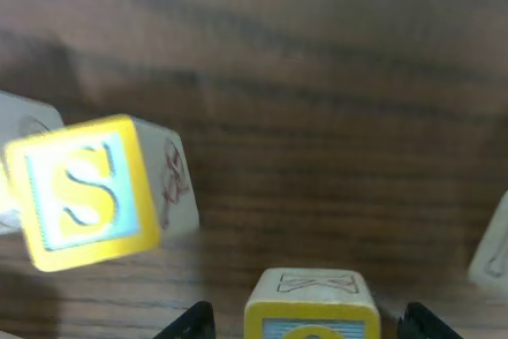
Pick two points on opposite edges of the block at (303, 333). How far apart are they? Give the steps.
Actual size ≈ 3.0 cm
Edges: (244, 333), (379, 333)
Size in pixels = 379 - 244 = 135 px
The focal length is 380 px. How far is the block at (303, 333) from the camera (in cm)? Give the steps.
Distance = focal length · actual size / size in pixels = 380 · 3.0 / 135 = 8.4 cm
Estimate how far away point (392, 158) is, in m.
0.111
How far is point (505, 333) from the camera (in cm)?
11.1
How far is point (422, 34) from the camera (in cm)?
11.0
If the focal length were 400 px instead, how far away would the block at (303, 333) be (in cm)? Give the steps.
Distance = focal length · actual size / size in pixels = 400 · 3.0 / 135 = 8.9 cm
